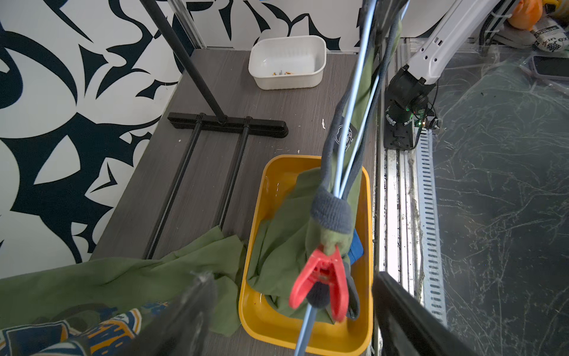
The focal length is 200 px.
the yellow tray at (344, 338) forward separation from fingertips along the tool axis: 14 centimeters
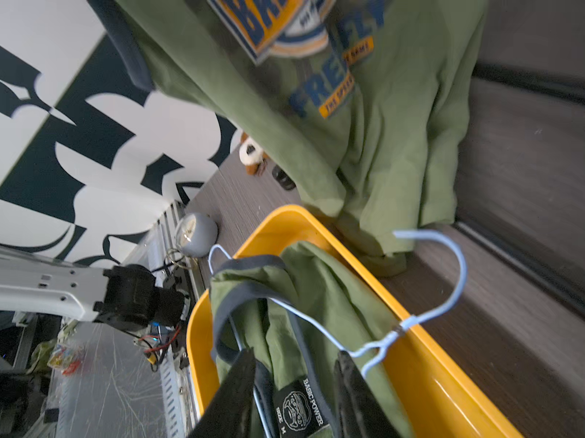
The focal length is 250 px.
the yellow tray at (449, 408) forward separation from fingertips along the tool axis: 7 centimeters
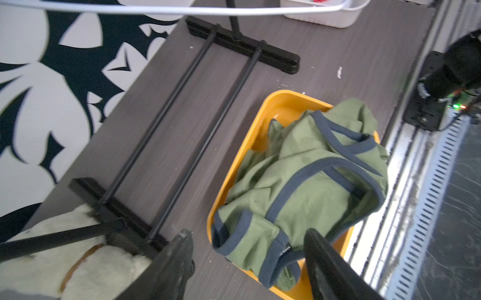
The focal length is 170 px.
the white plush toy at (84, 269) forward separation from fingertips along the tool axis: 13 centimeters
